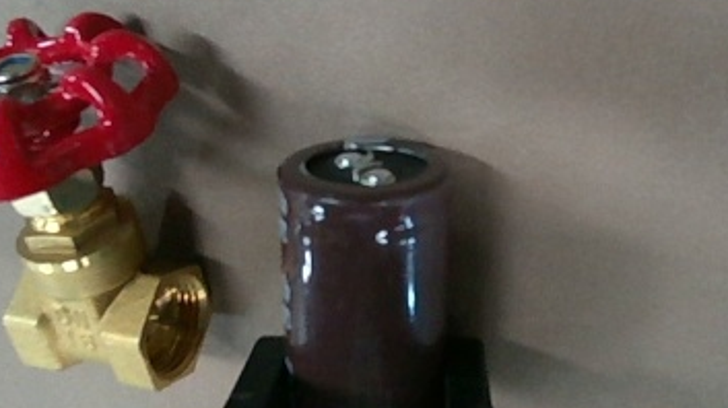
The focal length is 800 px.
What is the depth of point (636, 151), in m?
0.139
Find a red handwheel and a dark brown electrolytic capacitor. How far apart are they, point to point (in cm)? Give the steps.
Red handwheel: pixel (19, 99), depth: about 13.3 cm
Dark brown electrolytic capacitor: pixel (361, 202), depth: about 12.7 cm
Gap across the image: about 6.0 cm
Depth gap = 13.3 - 12.7 = 0.6 cm
Distance = sqrt(gap across the image^2 + depth gap^2) = sqrt(6.0^2 + 0.6^2) = 6.0 cm
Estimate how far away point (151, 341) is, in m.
0.162
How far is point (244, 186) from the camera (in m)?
0.165
